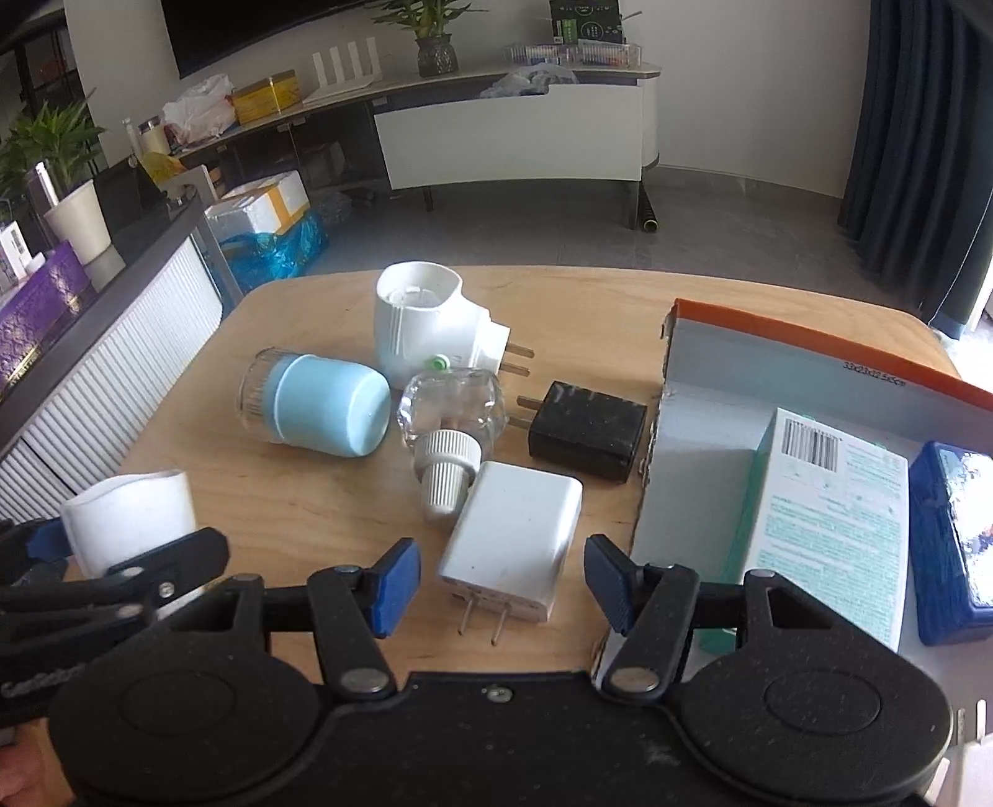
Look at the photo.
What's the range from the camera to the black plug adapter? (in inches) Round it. about 7 inches
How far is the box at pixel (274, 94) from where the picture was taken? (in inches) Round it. about 38 inches
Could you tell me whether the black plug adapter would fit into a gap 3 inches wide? yes
